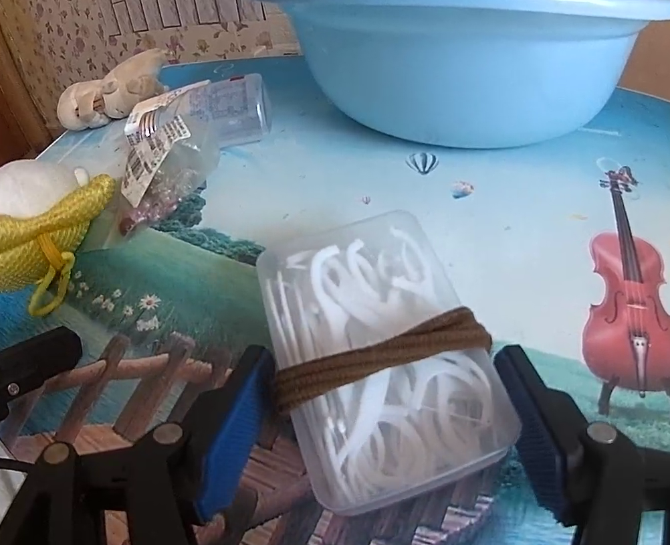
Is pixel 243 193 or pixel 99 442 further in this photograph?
pixel 243 193

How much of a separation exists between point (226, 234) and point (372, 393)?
0.11 meters

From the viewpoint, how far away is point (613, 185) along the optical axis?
167 millimetres

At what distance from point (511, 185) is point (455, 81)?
0.187 ft

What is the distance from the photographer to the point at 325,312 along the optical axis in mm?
118

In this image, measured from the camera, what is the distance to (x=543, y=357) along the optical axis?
0.12 meters

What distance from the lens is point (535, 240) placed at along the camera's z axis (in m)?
0.15

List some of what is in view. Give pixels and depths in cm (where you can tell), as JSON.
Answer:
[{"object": "clear floss-pick box", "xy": [400, 433]}, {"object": "blue basin", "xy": [456, 59], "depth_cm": 14.3}]

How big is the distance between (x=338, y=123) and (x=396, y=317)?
0.515 ft

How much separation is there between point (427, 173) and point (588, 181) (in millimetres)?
82

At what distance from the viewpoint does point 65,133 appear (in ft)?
1.10

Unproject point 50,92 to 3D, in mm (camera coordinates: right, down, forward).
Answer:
(-1362, -786, 1439)

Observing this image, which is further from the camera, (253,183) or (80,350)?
(253,183)

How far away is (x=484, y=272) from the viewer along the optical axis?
0.15 meters

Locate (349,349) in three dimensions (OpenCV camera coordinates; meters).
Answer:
(0.004, 0.021, 0.109)

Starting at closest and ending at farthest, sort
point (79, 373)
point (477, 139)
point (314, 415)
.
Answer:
point (314, 415)
point (79, 373)
point (477, 139)

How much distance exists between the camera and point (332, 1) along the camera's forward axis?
0.12m

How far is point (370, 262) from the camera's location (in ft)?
0.42
